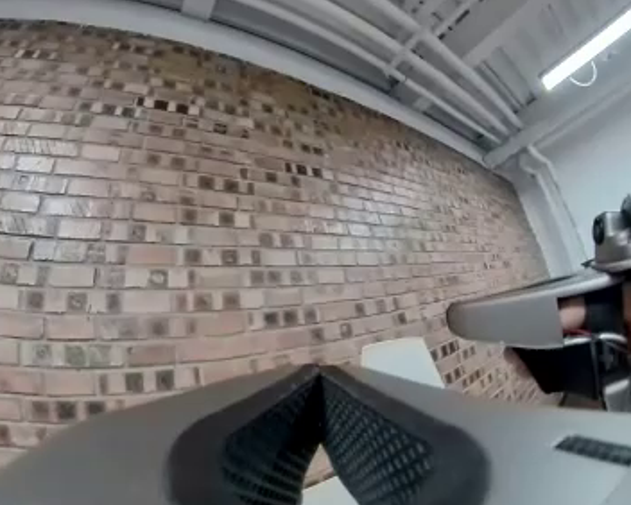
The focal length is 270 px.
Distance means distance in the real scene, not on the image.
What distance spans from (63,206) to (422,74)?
197.1 cm

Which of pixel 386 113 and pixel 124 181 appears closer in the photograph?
pixel 124 181

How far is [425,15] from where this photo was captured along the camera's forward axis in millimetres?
1094

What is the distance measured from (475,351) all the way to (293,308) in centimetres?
97.7

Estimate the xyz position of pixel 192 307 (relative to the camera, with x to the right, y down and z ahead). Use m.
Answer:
(-0.296, 0.136, 0.615)

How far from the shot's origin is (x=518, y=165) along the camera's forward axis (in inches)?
89.33

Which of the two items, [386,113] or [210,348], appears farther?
[386,113]

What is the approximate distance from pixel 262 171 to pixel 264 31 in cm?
111.0

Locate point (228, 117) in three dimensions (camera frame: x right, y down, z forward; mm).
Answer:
(-308, -480, 861)

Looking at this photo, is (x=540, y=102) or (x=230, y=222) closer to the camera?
(x=230, y=222)

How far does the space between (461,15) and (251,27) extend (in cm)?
141.3

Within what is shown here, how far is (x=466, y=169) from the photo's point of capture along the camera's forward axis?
1.953 metres

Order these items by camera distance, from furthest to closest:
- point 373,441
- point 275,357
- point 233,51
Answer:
point 233,51 → point 275,357 → point 373,441

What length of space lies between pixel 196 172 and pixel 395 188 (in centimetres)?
90.2

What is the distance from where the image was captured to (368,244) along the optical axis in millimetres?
1015

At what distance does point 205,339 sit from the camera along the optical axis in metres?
0.607

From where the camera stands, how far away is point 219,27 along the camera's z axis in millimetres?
1000

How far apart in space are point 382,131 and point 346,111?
25.1cm

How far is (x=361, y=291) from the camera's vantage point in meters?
0.918

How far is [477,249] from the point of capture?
1528 millimetres

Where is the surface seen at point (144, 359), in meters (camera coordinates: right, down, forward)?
(-0.374, 0.242, 0.517)

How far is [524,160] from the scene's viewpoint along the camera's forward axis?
7.101ft

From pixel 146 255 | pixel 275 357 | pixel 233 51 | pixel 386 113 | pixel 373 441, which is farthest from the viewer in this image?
pixel 386 113
